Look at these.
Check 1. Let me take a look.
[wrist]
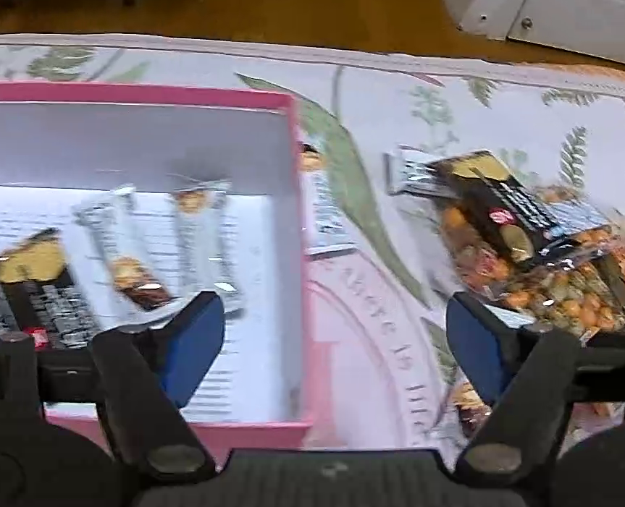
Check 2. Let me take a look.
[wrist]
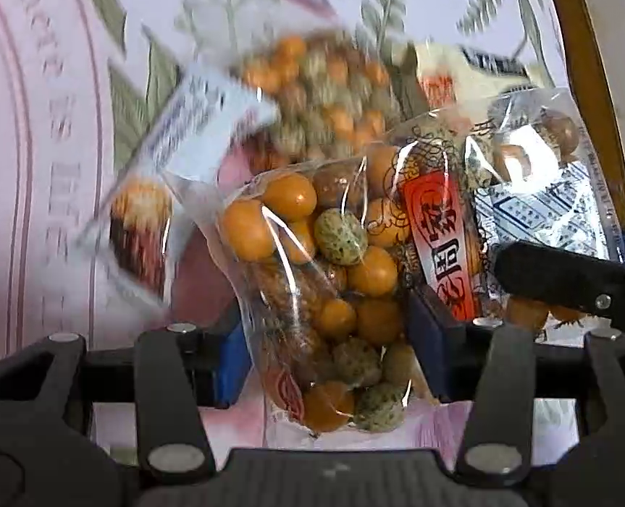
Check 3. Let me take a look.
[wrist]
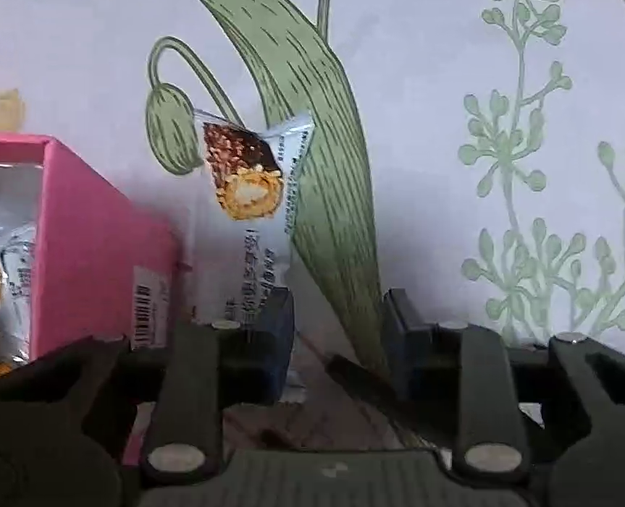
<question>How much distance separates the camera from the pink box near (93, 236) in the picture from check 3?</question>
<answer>Roughly 120 mm.</answer>
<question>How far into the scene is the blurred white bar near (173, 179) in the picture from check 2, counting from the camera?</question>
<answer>About 201 mm.</answer>
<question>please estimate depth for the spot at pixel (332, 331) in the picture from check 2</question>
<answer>Maybe 158 mm.</answer>
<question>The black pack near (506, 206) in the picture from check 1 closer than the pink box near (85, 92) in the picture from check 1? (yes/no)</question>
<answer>No</answer>
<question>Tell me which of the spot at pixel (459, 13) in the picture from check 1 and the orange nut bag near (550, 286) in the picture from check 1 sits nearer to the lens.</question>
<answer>The orange nut bag near (550, 286) in the picture from check 1, I think.</answer>
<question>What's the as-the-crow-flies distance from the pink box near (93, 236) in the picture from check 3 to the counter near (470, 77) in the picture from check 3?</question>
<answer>Looks like 171 mm.</answer>
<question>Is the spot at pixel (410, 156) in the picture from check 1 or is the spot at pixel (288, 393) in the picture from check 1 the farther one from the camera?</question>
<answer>That's the spot at pixel (410, 156) in the picture from check 1.</answer>
